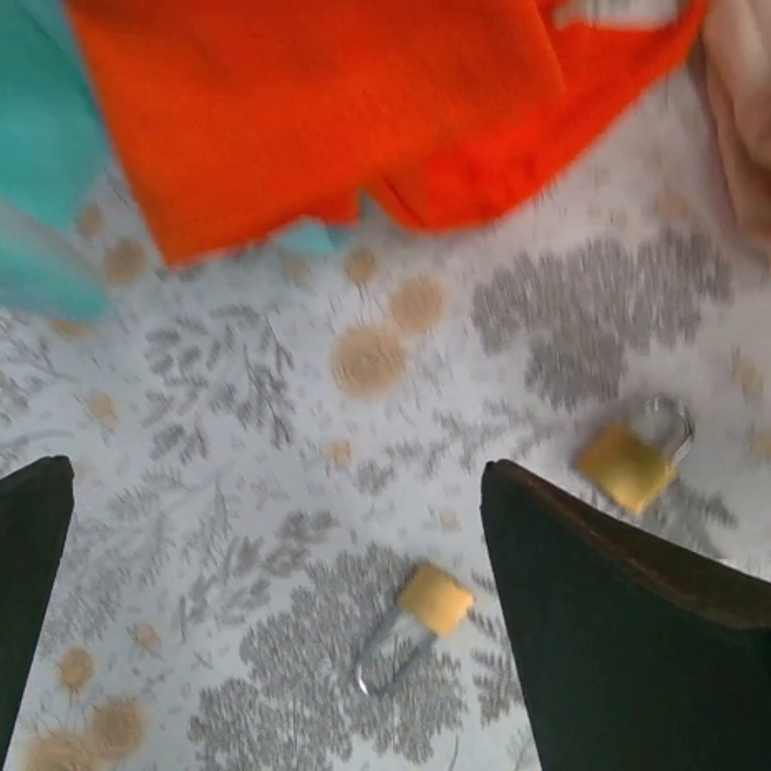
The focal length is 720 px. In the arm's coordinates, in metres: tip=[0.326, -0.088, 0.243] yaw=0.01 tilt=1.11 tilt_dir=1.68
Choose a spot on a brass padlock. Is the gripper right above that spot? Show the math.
Brass padlock: pixel (627, 463)
Going straight down, the gripper lands at: (372, 516)
Error right in the image ~ 0.125 m
Error up in the image ~ 0.024 m
Image right, in the arm's axes = (cos(yaw), sin(yaw)) = (cos(0.01), sin(0.01)) = (1.000, 0.010)
Image up, in the arm's axes = (-sin(yaw), cos(yaw)) = (-0.010, 1.000)
Move = error right * image right + error up * image up = 0.125 * (1.000, 0.010) + 0.024 * (-0.010, 1.000) = (0.125, 0.025) m
Goal = tip + move = (0.326, -0.088) + (0.125, 0.025) = (0.451, -0.063) m
Distance to move = sqrt(0.125**2 + 0.025**2) = 0.127 m
Lined up (within 0.02 m)? 0.127 >= 0.02, so no
